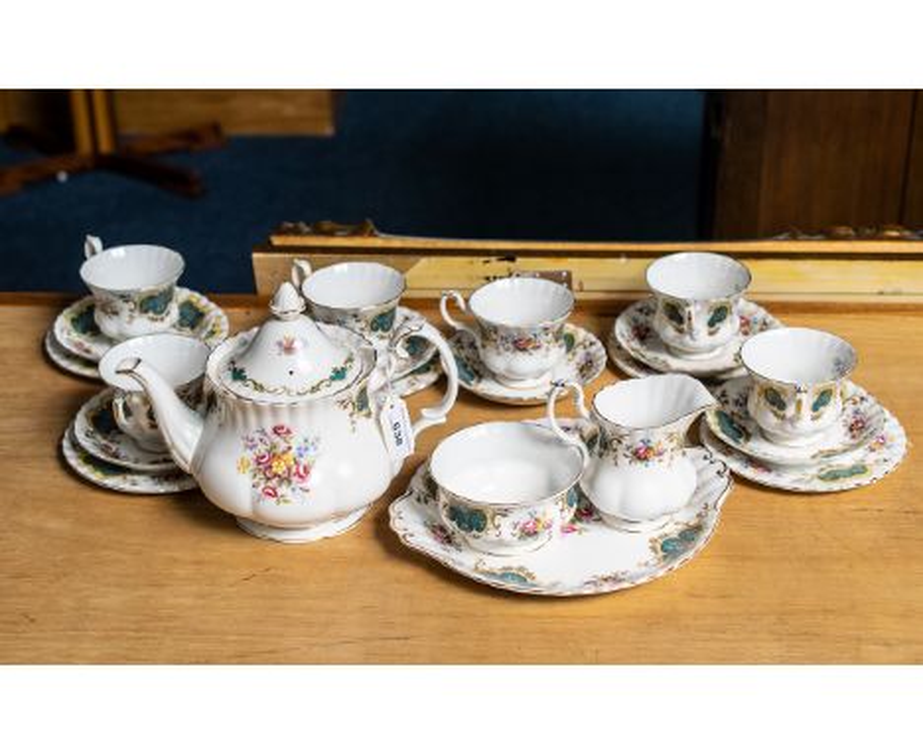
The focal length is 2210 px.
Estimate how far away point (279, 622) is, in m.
1.549
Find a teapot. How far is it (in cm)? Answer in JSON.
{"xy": [294, 421], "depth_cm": 157.4}
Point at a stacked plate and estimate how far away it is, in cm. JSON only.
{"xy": [809, 462], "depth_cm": 168.5}
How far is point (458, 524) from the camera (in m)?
1.581
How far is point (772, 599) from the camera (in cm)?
155.9
